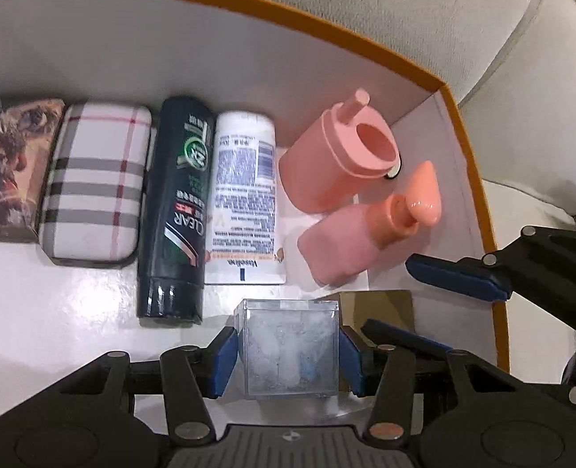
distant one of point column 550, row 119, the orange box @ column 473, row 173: point column 550, row 119
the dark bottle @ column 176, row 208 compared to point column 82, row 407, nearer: point column 82, row 407
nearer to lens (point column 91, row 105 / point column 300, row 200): point column 91, row 105
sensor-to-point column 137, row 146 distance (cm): 18
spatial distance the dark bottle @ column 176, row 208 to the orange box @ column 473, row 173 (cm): 17
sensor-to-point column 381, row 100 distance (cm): 20
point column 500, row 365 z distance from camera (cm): 14
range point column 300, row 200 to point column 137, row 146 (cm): 12
